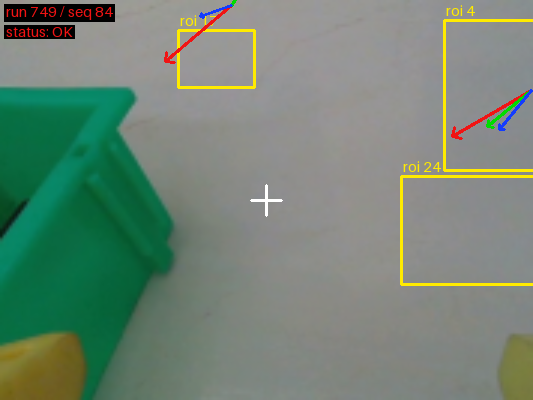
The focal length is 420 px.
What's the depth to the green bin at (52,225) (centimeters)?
13.4
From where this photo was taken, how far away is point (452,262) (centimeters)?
17.5
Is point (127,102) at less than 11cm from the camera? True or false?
False
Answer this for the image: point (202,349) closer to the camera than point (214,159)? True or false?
True
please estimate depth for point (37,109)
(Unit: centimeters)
17.5
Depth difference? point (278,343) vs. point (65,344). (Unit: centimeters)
7.9
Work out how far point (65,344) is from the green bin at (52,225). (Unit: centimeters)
5.5
